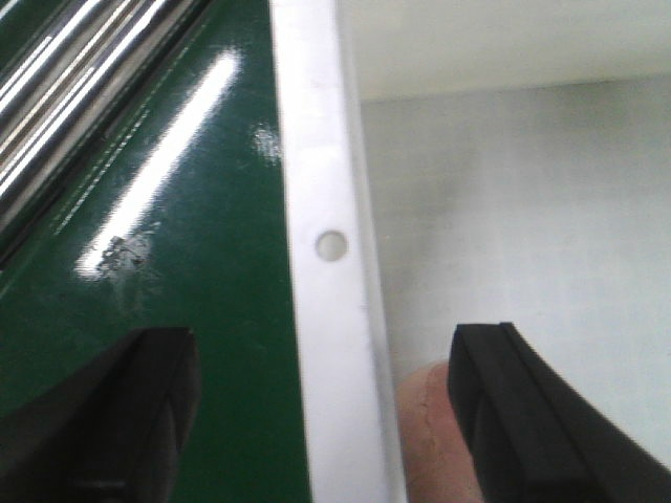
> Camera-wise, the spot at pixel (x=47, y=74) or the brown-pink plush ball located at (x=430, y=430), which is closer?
Going with the brown-pink plush ball located at (x=430, y=430).
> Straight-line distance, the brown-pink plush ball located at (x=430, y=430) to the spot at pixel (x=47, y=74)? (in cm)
Close to 32.9 centimeters.
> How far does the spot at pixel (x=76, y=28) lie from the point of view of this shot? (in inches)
Roughly 14.3 inches from the viewpoint.
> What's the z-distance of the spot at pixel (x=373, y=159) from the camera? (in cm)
Somewhere near 32.8 centimeters.
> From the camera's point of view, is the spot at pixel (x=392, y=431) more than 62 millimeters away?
Yes
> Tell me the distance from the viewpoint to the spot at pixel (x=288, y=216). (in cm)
Maybe 10.5 centimeters.
